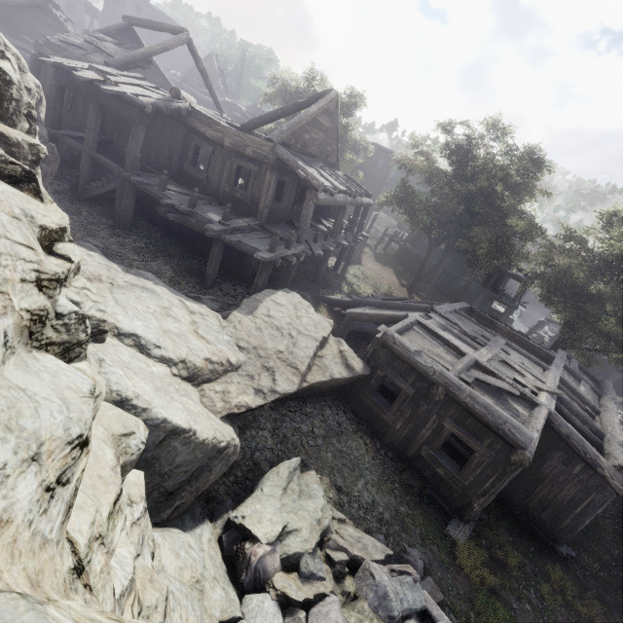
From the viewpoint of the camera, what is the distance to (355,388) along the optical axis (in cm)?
1023

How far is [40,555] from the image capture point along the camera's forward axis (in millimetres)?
1487

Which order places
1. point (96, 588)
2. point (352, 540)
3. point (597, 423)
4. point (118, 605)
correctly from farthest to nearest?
1. point (597, 423)
2. point (352, 540)
3. point (118, 605)
4. point (96, 588)

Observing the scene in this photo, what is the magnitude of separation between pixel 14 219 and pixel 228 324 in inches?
220

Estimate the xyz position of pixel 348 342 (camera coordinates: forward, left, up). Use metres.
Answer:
(14.15, -1.70, -1.39)

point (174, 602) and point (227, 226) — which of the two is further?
point (227, 226)

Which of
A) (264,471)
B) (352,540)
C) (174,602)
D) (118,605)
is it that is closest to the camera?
(118,605)

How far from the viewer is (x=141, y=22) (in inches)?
700

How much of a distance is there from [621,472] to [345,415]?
729 cm

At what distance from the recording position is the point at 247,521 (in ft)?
17.2

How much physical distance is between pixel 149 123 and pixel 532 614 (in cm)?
2106

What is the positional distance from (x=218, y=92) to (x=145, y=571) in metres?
41.7

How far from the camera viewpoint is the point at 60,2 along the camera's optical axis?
121 feet

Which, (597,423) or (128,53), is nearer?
(597,423)

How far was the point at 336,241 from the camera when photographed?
16922mm

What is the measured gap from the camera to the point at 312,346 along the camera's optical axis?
8.75 metres

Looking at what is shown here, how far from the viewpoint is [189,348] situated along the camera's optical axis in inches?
253

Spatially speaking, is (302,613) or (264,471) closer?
(302,613)

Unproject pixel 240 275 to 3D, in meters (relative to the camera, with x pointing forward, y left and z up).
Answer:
(14.30, 3.24, 1.63)

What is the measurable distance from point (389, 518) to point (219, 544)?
432cm

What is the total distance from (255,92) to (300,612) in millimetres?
57785

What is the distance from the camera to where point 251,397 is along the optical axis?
668 cm

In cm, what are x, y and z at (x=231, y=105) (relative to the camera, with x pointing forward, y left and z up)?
(3294, 849, 2177)
